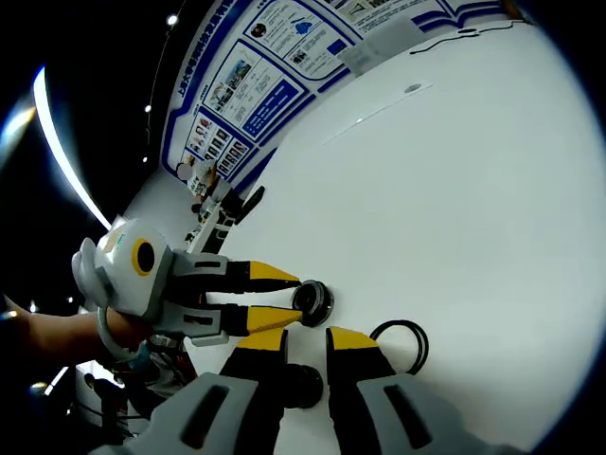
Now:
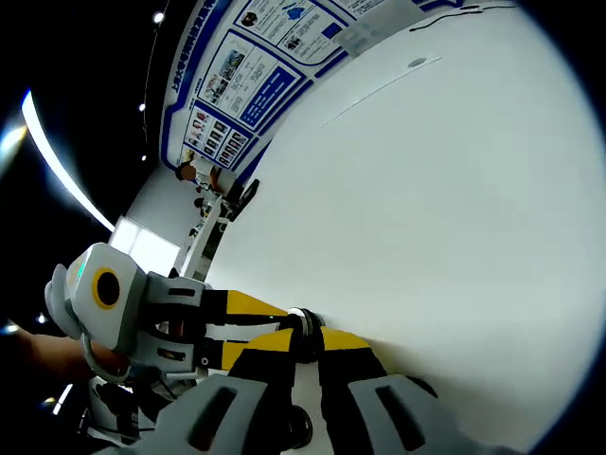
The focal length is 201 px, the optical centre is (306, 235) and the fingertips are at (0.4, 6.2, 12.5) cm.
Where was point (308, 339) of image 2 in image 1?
[317, 310]
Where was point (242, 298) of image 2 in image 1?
[263, 267]
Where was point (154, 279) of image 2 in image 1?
[180, 255]
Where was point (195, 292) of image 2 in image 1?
[221, 263]
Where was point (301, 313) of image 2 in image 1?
[316, 284]
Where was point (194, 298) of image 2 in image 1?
[220, 268]
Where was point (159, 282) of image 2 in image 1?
[184, 258]
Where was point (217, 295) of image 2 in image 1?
[240, 266]
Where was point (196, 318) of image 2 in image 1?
[220, 287]
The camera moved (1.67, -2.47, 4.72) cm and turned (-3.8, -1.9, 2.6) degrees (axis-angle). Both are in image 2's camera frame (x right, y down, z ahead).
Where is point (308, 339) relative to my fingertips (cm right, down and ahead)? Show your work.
Match in image 1: (317, 310)
Lens distortion: too large to triangulate
Depth by eye: about 12.3 cm
Right of the camera: about 0.1 cm
Down from the camera: about 7.0 cm
Offset = (right, down, depth) - fingertips = (0.1, 7.0, 12.3) - (0.4, 6.2, 12.5) = (-0.3, 0.8, -0.2) cm
Between the fingers? yes
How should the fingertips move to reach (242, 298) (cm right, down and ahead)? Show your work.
Match in image 1: (263, 267)
Lens distortion: small
Corrected for the turn = (263, 267) rotated by (3.8, 1.9, -2.6) degrees = (271, 255)
Shift in y = 255 - 298 = -43 px
Pixels from centre = 255 - 235 = 20 px
Depth = (focal length * move down - pixels from centre * move ahead) / shift = (201 * (-2.47) - 20 * 4.72) / (-43) = (-496.47 - 94.4) / (-43) = -590.87 / (-43) = 13.7 cm
Right of the camera: about -4.7 cm
Down from the camera: about 4.6 cm
Offset = (right, down, depth) - fingertips = (-4.7, 4.6, 13.7) - (0.4, 6.2, 12.5) = (-5.1, -1.6, 1.2) cm
Between the fingers? no
